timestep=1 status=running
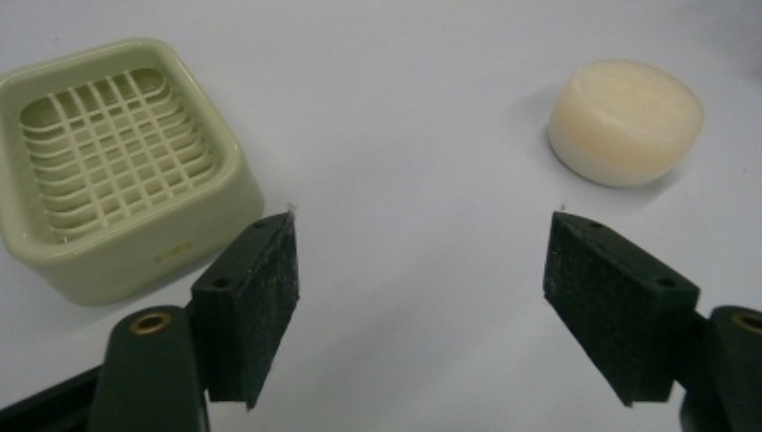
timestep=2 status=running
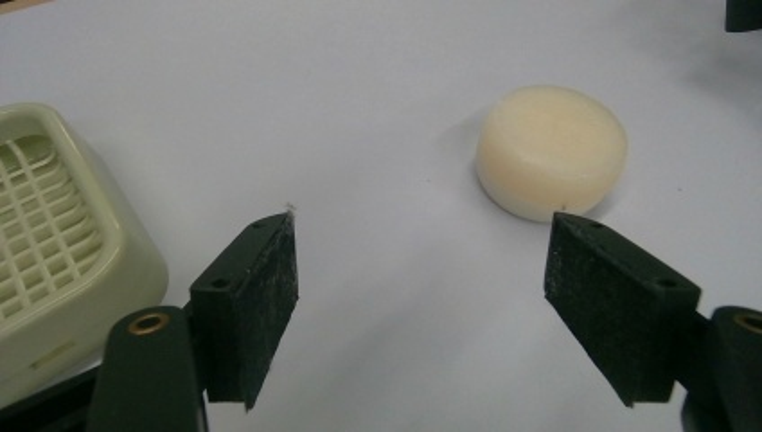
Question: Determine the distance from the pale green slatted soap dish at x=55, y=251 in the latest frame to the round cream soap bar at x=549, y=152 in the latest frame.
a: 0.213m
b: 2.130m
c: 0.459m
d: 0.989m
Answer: a

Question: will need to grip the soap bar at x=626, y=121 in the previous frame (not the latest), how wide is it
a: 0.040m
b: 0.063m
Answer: b

